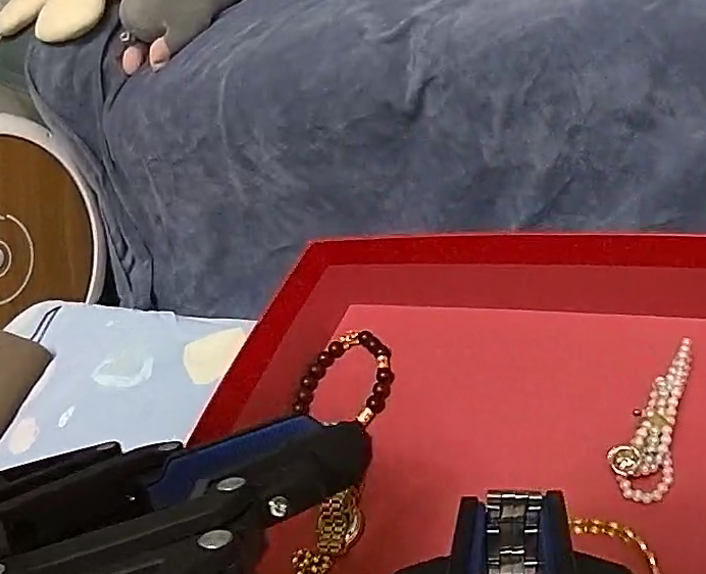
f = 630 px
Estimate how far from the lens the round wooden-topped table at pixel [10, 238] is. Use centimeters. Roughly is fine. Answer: 106 cm
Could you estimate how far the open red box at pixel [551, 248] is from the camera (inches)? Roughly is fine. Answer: 10 in
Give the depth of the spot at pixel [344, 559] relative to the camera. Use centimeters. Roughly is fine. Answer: 25 cm
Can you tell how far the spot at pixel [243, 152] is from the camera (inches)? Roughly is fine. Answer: 36 in
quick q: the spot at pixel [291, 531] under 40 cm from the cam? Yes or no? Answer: yes
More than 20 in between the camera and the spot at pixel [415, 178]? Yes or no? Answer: yes
